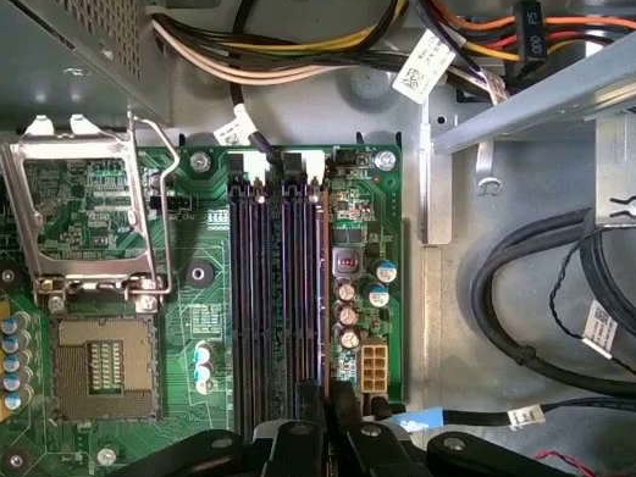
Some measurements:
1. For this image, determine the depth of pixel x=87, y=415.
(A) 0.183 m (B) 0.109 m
(A) 0.183 m
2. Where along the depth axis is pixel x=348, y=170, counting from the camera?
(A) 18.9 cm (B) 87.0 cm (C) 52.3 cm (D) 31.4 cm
(A) 18.9 cm
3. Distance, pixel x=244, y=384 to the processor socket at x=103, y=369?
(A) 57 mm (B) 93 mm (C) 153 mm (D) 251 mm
(A) 57 mm
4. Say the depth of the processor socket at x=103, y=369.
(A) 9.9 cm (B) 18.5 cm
(B) 18.5 cm
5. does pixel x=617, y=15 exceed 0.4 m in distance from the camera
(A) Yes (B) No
(B) No
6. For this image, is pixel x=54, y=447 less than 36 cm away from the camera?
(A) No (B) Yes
(B) Yes
